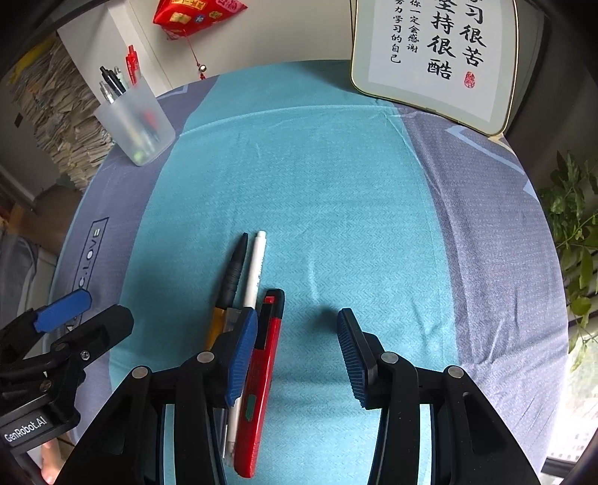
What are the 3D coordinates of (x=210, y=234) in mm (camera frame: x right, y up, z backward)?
(-64, 15, -163)

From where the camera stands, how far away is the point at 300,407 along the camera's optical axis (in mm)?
109

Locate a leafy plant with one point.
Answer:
(576, 223)

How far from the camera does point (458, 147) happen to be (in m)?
0.168

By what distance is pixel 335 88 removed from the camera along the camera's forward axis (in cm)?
22.5

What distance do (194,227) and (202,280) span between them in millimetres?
47

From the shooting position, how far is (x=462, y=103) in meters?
0.164

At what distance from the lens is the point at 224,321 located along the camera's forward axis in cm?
12.8

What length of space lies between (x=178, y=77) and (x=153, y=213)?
0.593 metres

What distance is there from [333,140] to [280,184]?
6.7 centimetres

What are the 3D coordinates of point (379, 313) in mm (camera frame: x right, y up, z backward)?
(48, -34, -126)

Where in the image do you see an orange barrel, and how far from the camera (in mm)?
(232, 276), 140 mm

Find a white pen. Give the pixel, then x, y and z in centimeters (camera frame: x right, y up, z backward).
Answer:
(255, 269), at (-2.6, -0.9, -14.1)

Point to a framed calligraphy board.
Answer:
(437, 56)

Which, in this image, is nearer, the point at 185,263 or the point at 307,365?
the point at 307,365

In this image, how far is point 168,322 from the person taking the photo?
14.0 centimetres

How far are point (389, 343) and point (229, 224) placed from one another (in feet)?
0.441

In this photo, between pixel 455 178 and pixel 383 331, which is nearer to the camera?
pixel 383 331

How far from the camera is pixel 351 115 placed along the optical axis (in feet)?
0.647

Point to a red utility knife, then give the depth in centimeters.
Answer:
(263, 369), 11.3 centimeters

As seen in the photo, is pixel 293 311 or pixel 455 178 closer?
pixel 293 311

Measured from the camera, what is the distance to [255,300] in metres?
0.136

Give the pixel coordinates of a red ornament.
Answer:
[194, 14]
